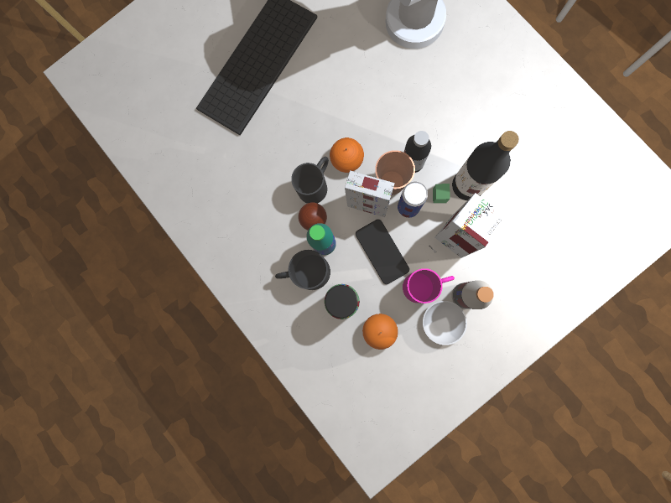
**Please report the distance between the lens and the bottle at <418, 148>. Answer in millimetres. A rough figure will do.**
938

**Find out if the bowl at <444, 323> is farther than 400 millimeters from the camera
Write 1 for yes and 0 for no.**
1

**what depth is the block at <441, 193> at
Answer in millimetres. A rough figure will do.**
1017

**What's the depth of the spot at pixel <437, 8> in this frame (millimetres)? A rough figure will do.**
1078

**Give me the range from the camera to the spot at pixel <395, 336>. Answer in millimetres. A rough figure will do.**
977

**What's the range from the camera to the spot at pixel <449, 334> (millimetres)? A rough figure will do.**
1019

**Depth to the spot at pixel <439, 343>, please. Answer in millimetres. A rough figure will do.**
1001

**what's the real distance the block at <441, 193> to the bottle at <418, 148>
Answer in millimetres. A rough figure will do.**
132

